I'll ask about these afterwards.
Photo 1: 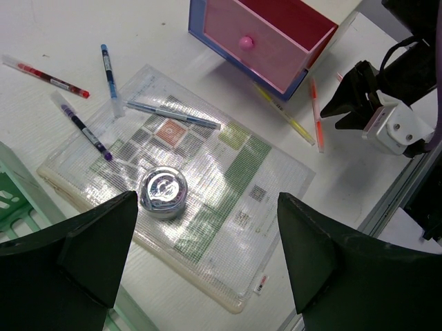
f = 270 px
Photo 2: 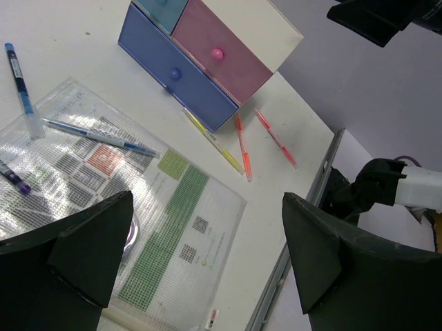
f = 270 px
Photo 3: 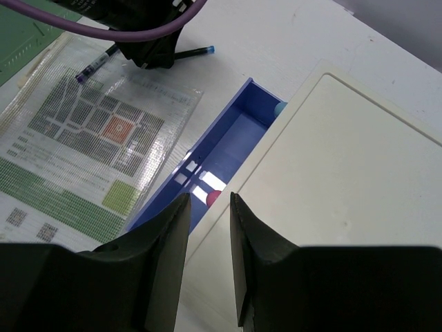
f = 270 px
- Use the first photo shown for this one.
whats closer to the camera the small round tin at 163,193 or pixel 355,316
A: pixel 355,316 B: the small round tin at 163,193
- A
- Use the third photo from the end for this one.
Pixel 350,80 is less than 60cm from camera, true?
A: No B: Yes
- B
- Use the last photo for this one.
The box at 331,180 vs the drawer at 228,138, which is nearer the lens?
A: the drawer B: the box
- B
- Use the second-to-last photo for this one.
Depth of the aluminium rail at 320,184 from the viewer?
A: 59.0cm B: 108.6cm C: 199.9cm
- A
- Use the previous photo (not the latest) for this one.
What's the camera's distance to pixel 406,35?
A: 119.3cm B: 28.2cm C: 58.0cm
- C
